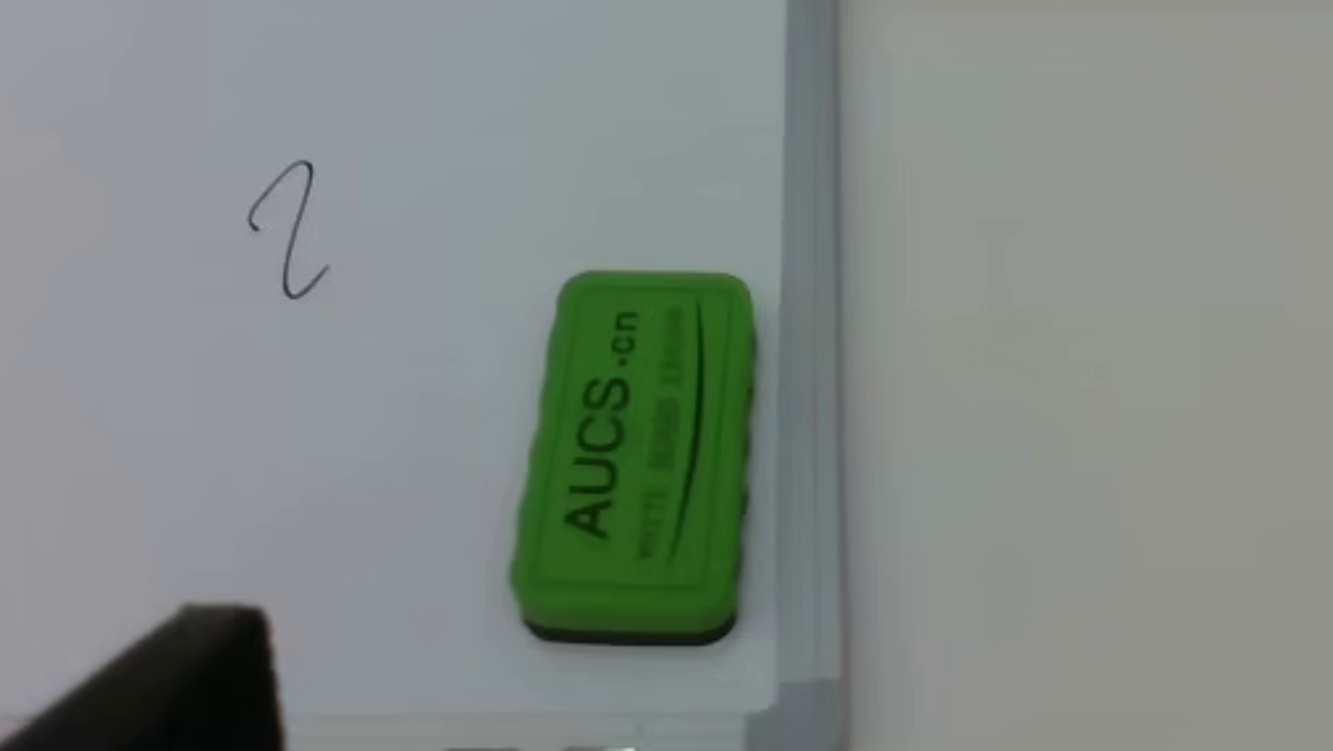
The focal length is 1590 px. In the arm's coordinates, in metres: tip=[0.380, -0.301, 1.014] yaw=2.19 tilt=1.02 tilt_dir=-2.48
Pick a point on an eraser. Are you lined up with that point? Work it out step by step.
Eraser: pixel (636, 458)
Going straight down, the gripper lands: below the picture
Error right in the picture ~ -0.049 m
Error up in the picture ~ 0.165 m
Picture right, in the arm's axes = (cos(yaw), sin(yaw)) = (cos(2.19), sin(2.19)) = (-0.580, 0.814)
Picture up, in the arm's axes = (-sin(yaw), cos(yaw)) = (-0.814, -0.580)
Move = error right * picture right + error up * picture up = -0.049 * (-0.580, 0.814) + 0.165 * (-0.814, -0.580) = (-0.106, -0.136) m
New position = tip + move = (0.380, -0.301) + (-0.106, -0.136) = (0.274, -0.437) m
Distance to move = sqrt((-0.106)**2 + (-0.136)**2) = 0.172 m
Lined up (within 0.02 m)? 0.172 >= 0.02, so no
